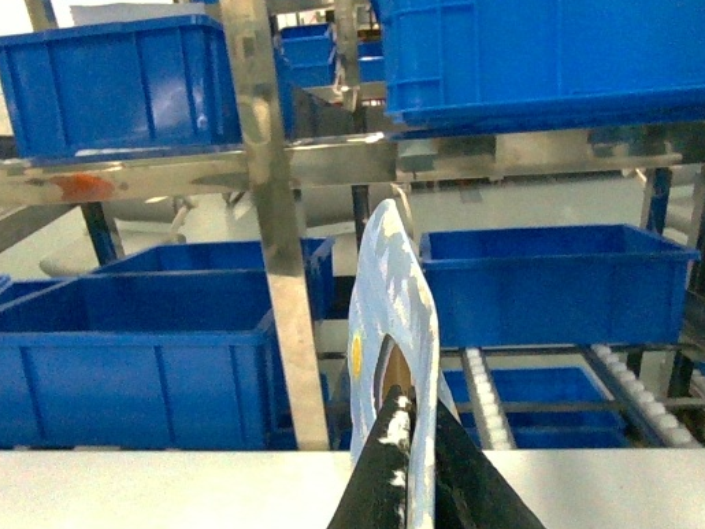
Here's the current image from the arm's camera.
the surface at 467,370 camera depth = 937 millimeters.
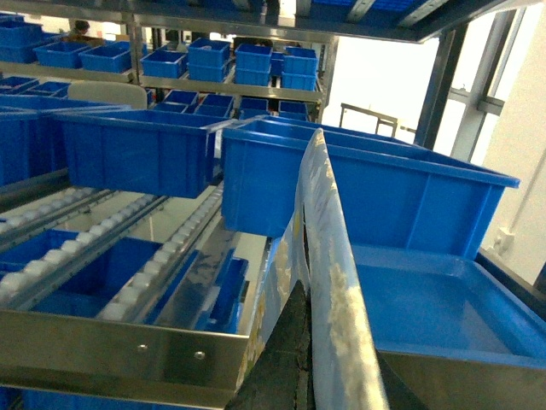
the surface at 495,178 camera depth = 517 millimeters.
